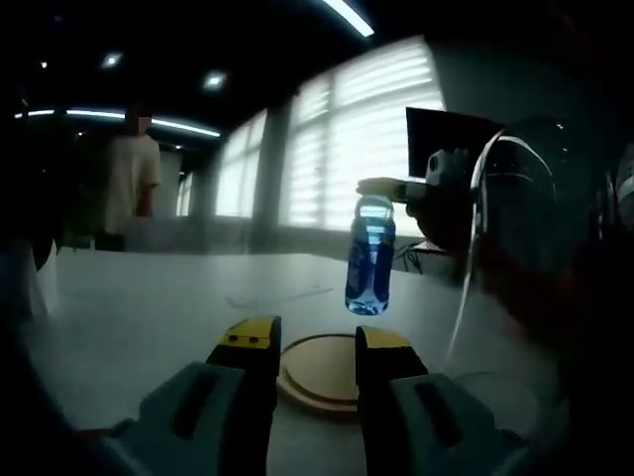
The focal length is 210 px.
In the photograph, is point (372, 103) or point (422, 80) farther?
point (372, 103)

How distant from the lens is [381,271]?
0.286 metres

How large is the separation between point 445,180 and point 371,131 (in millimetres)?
1558

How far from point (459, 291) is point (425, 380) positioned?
68.4 cm

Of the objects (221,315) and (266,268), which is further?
(266,268)

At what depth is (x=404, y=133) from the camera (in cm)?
139.9

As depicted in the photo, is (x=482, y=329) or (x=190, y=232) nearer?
(x=482, y=329)

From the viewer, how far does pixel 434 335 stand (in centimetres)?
29.8

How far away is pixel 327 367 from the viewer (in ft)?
0.688

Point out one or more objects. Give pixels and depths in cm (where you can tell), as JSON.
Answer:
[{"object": "round tan disc", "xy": [322, 372], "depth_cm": 19.9}, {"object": "white table", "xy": [148, 317]}]

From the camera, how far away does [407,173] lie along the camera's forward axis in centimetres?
138.8

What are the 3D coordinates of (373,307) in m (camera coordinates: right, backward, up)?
(0.075, -0.286, -0.114)

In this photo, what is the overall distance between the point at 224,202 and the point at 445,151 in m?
4.122

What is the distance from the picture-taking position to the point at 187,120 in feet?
10.126

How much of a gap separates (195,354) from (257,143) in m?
3.385

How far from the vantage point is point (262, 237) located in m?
2.676

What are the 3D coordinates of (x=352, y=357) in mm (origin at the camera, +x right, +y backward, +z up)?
(38, -234, -165)

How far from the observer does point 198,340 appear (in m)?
0.232
